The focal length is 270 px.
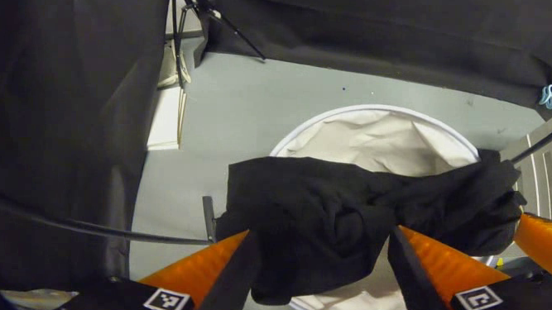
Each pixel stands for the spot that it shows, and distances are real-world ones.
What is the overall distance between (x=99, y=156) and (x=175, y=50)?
53.8cm

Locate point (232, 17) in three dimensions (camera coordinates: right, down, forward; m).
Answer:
(-0.194, -0.594, 0.896)

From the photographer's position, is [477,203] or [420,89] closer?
[477,203]

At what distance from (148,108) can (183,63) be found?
0.900 feet

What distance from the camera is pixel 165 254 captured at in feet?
2.440

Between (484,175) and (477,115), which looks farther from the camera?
(477,115)

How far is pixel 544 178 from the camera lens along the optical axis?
41.4 cm

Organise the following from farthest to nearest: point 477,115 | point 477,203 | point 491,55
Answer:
point 477,115
point 491,55
point 477,203

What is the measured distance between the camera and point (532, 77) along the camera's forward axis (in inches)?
29.05

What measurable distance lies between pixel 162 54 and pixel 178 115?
267 mm

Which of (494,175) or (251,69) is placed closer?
(494,175)

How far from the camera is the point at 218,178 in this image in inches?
34.04

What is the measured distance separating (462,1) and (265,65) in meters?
0.840

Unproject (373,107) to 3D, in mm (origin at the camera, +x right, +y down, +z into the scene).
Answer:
(165, -90, 421)

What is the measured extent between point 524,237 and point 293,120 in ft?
2.857

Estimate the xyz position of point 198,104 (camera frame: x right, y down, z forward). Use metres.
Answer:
(-0.309, -0.212, 0.986)

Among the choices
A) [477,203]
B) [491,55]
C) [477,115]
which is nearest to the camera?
[477,203]

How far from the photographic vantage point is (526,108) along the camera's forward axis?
0.976 metres

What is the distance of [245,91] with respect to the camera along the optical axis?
102.0cm

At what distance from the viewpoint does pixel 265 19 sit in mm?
888

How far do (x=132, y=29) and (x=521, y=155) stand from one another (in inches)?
49.27

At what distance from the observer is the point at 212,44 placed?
3.467 feet

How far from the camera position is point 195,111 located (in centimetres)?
97.4
